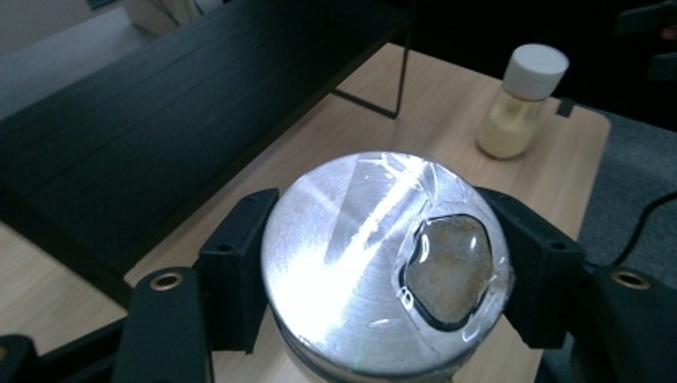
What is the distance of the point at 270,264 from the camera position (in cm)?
7.7

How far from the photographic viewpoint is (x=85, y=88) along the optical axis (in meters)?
0.390

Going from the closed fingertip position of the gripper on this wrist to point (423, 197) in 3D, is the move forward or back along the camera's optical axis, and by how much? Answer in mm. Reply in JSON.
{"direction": "back", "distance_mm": 30}

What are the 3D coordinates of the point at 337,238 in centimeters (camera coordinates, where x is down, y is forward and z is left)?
(1.0, 7.8, 0.0)

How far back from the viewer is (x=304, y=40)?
45.6 cm

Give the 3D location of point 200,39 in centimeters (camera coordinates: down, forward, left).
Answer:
(-20.4, 46.0, 18.4)

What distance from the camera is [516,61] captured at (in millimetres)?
493

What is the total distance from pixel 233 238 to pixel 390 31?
1.544 feet

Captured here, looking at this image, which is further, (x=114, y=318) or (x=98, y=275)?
(x=114, y=318)

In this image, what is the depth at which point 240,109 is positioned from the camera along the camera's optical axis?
36.4 cm

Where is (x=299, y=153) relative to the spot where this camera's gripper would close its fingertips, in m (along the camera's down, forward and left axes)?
(-0.074, 0.495, 0.078)

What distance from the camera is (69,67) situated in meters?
1.710

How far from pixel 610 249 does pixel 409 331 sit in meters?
1.419

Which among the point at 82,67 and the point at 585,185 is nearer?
the point at 585,185

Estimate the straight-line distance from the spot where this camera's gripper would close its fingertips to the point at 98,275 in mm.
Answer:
240

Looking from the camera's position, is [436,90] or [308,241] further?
[436,90]

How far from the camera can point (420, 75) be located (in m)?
0.764

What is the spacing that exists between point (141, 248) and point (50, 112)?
22.2cm

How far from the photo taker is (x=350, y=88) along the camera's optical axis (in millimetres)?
738

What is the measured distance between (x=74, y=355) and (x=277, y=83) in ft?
1.204

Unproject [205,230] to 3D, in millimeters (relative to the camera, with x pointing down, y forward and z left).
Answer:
(56, 506, 195)

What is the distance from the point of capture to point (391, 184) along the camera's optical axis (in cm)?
8.6

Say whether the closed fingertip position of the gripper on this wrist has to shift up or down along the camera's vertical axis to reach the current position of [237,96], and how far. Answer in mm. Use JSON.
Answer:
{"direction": "up", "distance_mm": 112}

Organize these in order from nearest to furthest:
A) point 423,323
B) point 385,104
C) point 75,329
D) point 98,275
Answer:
1. point 423,323
2. point 98,275
3. point 75,329
4. point 385,104

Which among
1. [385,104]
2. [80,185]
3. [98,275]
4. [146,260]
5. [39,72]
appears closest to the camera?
[98,275]

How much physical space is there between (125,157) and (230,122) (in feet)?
0.331

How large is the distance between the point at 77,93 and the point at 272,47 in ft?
0.750
